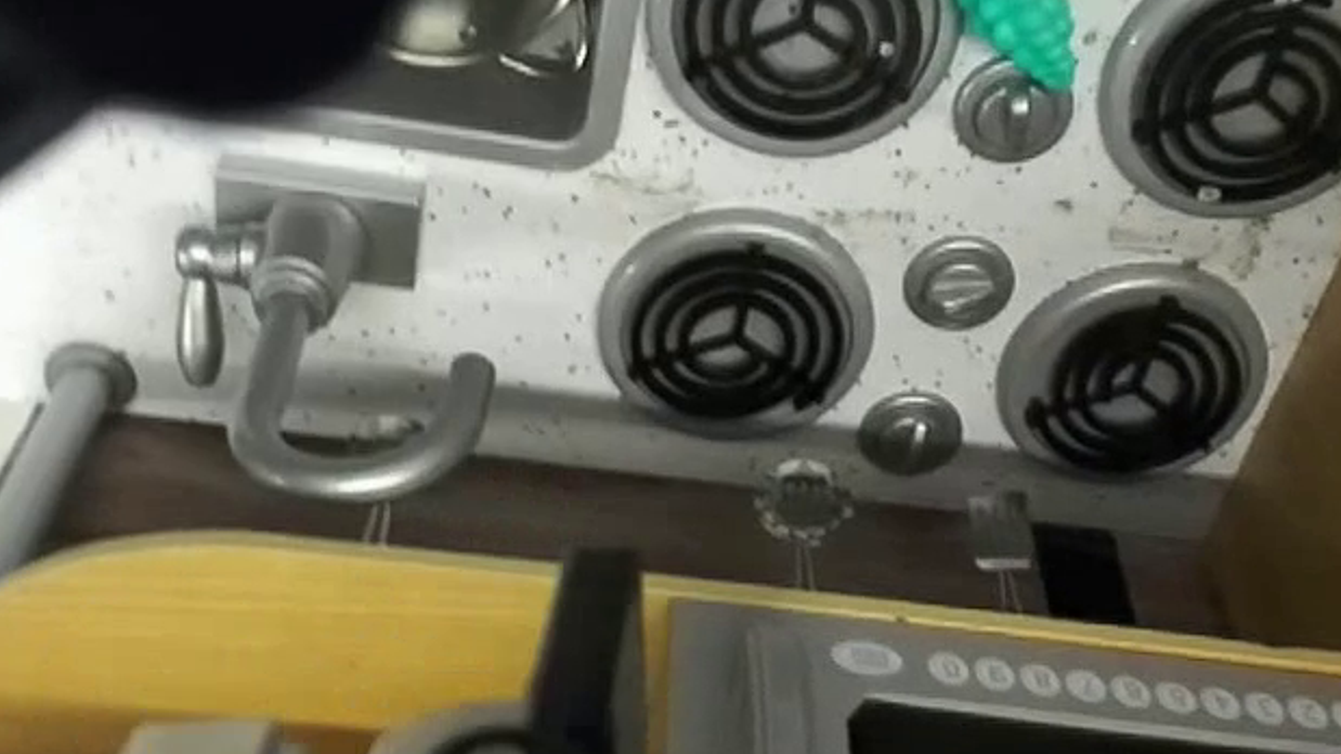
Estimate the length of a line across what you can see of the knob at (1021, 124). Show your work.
Real span ≈ 4.8 cm
Edge pixels: (961, 95), (1056, 141)
Span in the image = √((1056 - 961)² + (141 - 95)²) = 106 px
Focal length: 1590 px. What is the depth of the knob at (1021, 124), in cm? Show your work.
Distance = focal length × real span / span in the image = 1590 × 4.8 / 106 = 72.0 cm
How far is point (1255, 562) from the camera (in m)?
0.806
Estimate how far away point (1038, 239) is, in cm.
74.7
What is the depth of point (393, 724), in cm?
61.5
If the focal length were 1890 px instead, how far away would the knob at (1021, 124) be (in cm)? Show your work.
Distance = focal length × real span / span in the image = 1890 × 4.8 / 106 = 85.6 cm
